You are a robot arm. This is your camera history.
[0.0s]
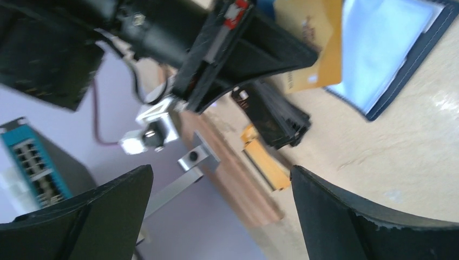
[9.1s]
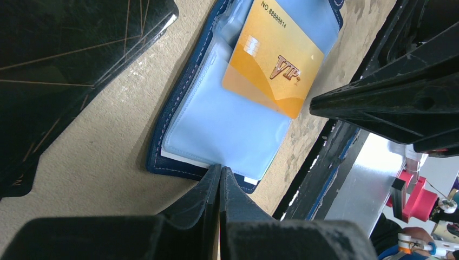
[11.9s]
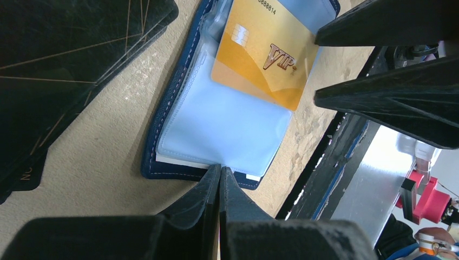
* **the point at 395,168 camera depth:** 20.5 in
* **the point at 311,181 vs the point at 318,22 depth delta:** 3.8 in
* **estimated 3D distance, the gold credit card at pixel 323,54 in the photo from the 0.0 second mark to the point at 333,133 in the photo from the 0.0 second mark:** 3.9 in
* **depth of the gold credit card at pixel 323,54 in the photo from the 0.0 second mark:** 8.4 in
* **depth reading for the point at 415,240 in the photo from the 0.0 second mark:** 1.9 in
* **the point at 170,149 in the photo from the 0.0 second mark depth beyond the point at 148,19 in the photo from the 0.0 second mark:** 21.7 in
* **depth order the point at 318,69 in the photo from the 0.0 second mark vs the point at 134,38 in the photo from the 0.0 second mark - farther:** the point at 318,69 in the photo from the 0.0 second mark
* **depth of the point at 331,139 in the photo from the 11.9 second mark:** 10.3 in
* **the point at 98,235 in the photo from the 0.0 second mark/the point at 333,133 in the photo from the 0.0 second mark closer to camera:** the point at 98,235 in the photo from the 0.0 second mark
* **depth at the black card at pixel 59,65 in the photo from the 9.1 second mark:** 2.4 in
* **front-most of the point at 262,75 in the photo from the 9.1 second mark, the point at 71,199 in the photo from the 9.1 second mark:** the point at 71,199 in the photo from the 9.1 second mark
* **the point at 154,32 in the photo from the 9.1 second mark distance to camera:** 2.9 in
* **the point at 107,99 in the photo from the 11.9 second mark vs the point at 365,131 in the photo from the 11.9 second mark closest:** the point at 107,99 in the photo from the 11.9 second mark
